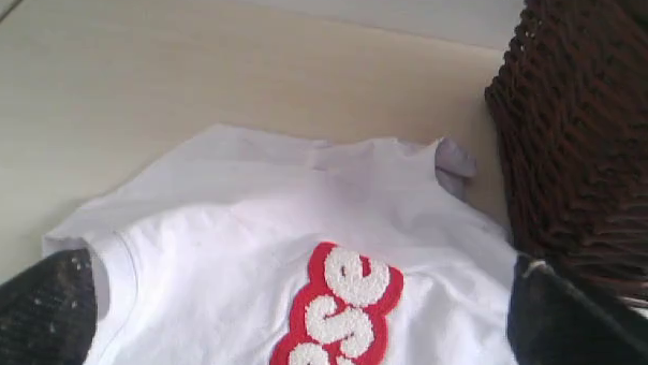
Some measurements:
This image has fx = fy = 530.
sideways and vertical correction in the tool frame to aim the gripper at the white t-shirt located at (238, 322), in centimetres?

Move the gripper 4.4 cm to the left and 15.9 cm down.

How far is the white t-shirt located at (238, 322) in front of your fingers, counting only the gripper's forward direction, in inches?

7.4 in more.

